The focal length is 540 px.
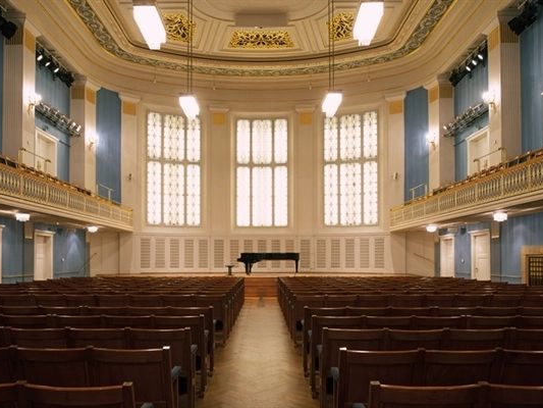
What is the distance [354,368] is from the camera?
11.8ft

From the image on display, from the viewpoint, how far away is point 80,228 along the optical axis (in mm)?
21928

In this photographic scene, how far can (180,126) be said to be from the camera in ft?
87.7

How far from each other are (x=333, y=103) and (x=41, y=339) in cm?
1162

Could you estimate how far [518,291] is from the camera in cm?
975

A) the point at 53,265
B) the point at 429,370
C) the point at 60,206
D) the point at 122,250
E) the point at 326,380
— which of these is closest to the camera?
the point at 429,370

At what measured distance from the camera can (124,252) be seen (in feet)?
79.2

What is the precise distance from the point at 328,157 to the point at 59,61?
1302 cm

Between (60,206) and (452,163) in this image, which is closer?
(60,206)

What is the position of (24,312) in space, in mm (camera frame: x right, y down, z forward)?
(-2797, 1231, 6009)

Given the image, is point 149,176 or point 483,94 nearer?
point 483,94

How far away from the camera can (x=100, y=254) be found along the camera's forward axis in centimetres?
2364

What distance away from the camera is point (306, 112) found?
1038 inches

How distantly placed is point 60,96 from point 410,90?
592 inches

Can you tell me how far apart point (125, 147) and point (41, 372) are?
2190cm

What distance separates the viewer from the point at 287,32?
2251cm

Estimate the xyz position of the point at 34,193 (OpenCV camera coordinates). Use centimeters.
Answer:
(-618, -28, 1380)

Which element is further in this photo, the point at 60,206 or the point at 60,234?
the point at 60,234

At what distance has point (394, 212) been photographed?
77.9ft

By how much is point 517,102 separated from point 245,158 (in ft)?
45.5

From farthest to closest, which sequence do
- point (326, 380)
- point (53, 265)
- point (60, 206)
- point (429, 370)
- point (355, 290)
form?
point (53, 265) > point (60, 206) > point (355, 290) > point (326, 380) > point (429, 370)

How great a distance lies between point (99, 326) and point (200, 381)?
1.41m

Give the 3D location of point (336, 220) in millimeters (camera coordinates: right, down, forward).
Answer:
(3188, 823, 26302)
